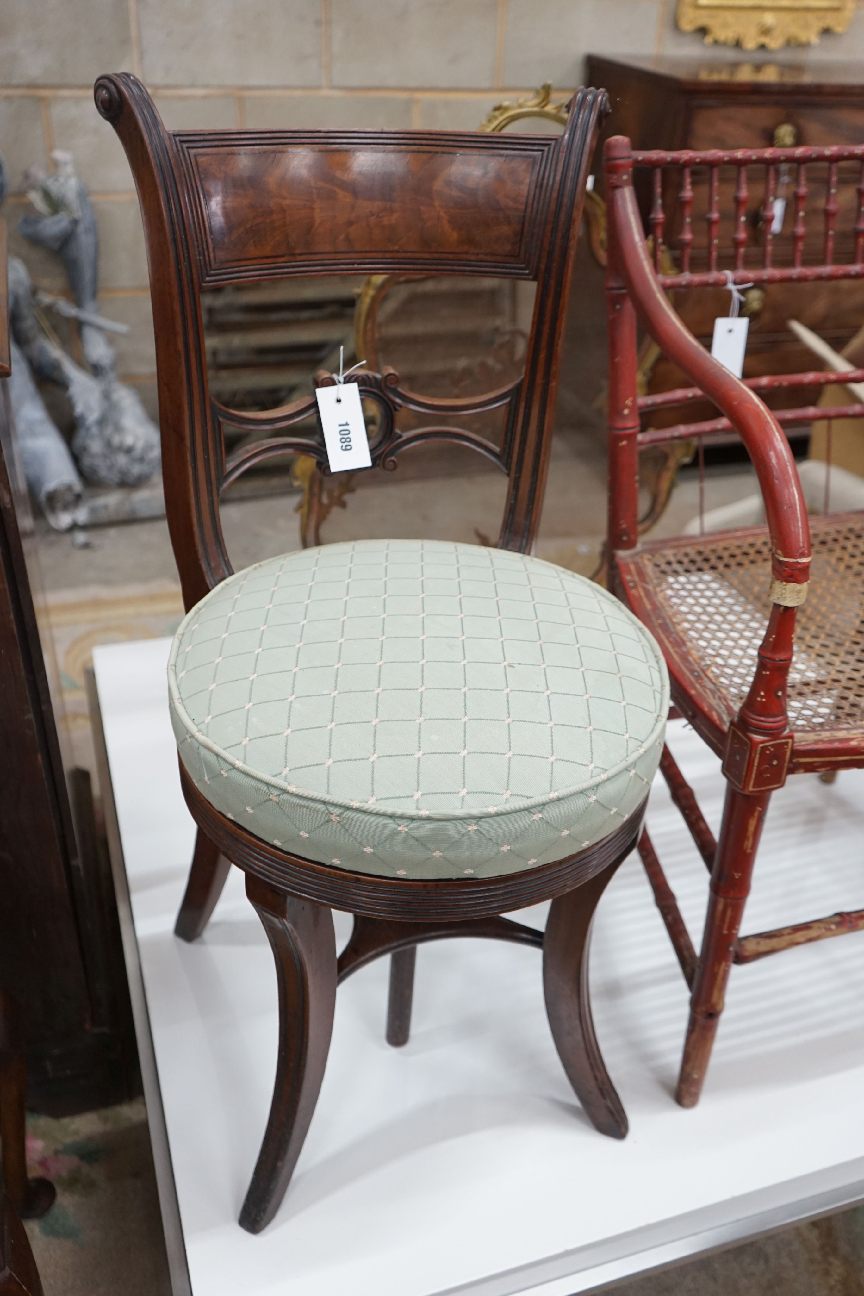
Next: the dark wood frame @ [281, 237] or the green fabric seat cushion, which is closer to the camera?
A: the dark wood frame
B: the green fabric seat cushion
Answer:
B
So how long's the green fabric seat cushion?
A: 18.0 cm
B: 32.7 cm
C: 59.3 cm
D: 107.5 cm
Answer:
B
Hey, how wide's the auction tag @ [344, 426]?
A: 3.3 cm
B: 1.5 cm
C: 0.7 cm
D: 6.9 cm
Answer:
A
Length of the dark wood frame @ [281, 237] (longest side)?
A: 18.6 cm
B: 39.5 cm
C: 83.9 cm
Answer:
C
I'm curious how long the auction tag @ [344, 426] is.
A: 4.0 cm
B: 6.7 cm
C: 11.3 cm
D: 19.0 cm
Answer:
B
